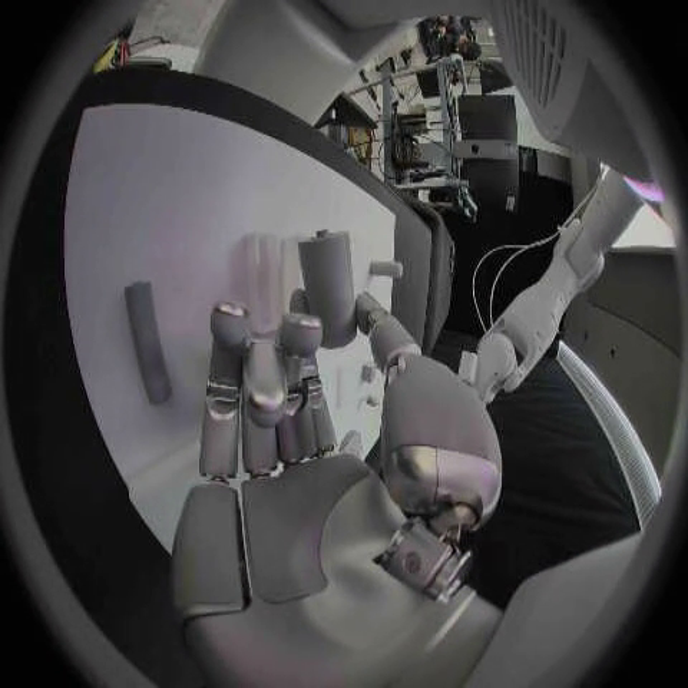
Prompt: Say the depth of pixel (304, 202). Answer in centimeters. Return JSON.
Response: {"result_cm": 14.9}

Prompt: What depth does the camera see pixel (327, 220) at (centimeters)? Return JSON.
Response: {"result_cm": 17.6}

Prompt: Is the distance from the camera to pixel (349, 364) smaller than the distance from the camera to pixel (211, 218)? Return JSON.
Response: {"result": false}

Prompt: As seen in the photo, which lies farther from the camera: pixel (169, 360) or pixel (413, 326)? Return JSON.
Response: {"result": "pixel (413, 326)"}

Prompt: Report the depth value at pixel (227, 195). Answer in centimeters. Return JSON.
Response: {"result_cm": 9.8}

